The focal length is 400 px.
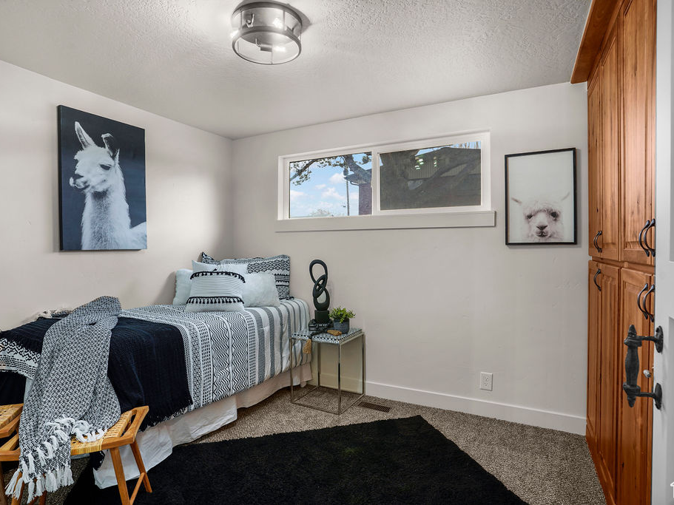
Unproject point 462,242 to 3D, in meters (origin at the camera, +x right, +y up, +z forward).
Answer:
(0.92, 0.08, 3.01)

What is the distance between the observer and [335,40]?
211cm

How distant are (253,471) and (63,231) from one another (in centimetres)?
189

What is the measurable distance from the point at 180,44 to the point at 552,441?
316cm

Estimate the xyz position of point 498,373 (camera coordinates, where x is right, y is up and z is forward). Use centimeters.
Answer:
(114, -85, 291)

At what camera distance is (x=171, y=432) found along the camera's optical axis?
92.8 inches

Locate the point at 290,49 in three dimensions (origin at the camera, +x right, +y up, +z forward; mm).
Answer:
(-242, 1044, 2076)

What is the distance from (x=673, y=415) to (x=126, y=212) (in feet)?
10.4

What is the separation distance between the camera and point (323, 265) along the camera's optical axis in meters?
3.36

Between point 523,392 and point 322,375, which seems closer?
point 523,392

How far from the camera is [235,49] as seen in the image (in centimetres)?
202

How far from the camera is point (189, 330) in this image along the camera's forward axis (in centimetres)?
240

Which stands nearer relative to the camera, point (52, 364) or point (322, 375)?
point (52, 364)

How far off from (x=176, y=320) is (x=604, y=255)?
2368mm

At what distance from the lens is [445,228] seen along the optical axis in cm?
306

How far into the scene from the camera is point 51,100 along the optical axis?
2.51 meters

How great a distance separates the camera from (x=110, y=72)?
2432 millimetres

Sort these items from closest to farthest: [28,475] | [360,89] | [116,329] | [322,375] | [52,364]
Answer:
1. [28,475]
2. [52,364]
3. [116,329]
4. [360,89]
5. [322,375]

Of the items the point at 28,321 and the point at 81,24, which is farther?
the point at 28,321

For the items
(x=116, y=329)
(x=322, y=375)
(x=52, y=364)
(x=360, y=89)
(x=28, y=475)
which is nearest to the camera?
(x=28, y=475)

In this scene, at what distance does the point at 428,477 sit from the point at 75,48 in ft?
9.69

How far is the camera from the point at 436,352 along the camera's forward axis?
122 inches

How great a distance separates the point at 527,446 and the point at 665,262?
193 centimetres
